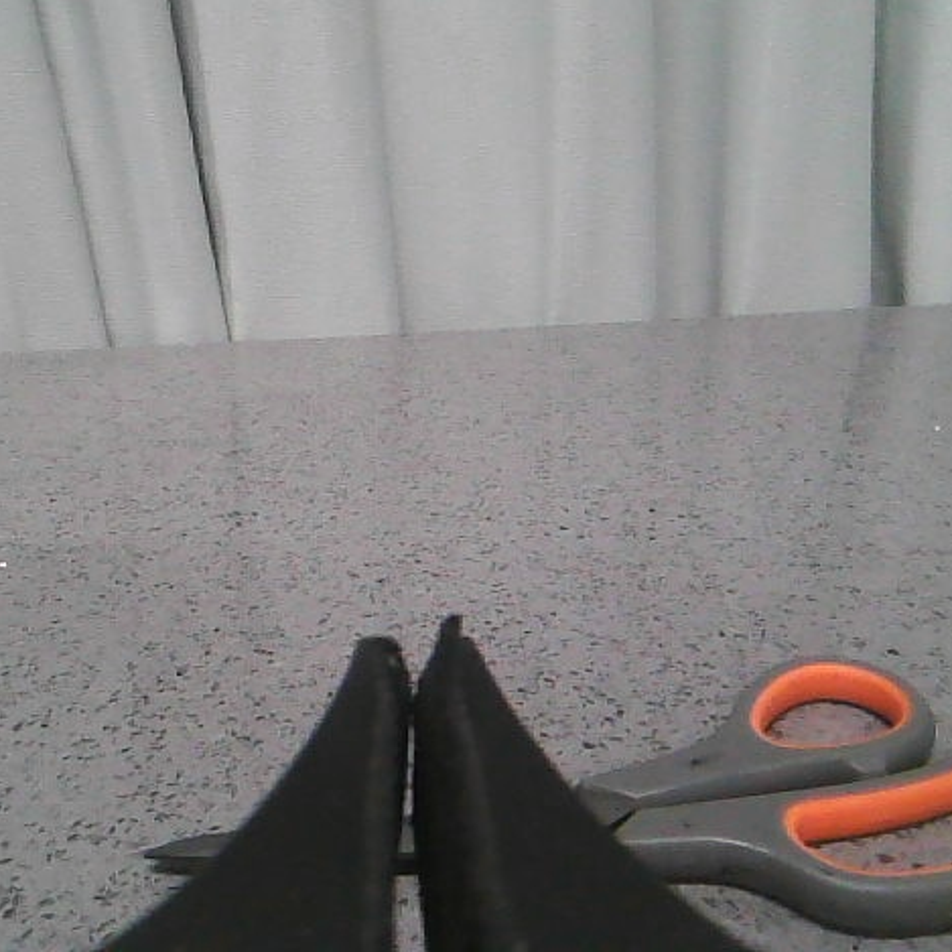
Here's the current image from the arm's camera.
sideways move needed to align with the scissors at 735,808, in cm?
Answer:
Close to 7.1 cm right.
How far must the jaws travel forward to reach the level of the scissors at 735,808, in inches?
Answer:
The scissors at 735,808 is 3.1 in ahead.
